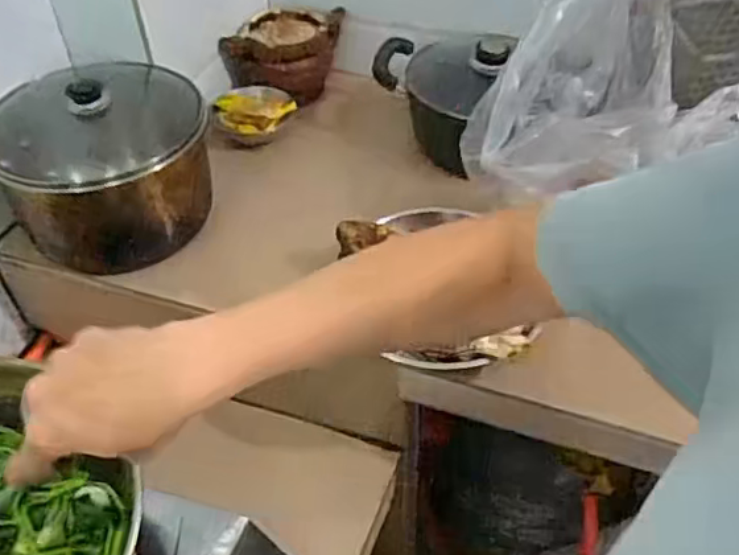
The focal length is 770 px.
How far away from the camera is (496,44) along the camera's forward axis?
3.029ft

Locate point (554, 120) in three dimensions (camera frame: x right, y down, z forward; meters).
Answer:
(0.181, -0.153, 0.755)

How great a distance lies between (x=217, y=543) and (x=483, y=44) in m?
0.640

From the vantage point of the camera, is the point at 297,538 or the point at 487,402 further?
the point at 297,538

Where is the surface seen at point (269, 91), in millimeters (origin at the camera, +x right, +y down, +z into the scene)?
(-131, -243, 1022)

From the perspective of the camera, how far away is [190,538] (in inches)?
26.31

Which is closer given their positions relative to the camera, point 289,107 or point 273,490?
point 273,490

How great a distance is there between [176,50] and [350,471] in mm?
552

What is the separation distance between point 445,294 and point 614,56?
51.2 centimetres

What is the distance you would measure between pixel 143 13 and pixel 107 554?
0.612 meters

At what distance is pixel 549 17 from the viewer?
800 mm

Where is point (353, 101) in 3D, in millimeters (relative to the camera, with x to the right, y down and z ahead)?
(-22, -236, 1039)

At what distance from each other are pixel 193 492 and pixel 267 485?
0.079 metres

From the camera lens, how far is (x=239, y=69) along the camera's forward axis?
101.8 centimetres

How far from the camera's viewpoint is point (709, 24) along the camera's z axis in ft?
2.730

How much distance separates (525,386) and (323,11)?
24.01 inches

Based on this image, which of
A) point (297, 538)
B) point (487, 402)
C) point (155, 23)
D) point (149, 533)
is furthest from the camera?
point (155, 23)

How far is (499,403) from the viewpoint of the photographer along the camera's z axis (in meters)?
0.743

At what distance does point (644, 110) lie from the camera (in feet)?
2.537

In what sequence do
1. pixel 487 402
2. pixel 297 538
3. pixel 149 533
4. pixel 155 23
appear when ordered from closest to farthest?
pixel 149 533 < pixel 487 402 < pixel 297 538 < pixel 155 23

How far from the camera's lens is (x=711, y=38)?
843mm

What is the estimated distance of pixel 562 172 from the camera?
2.488ft
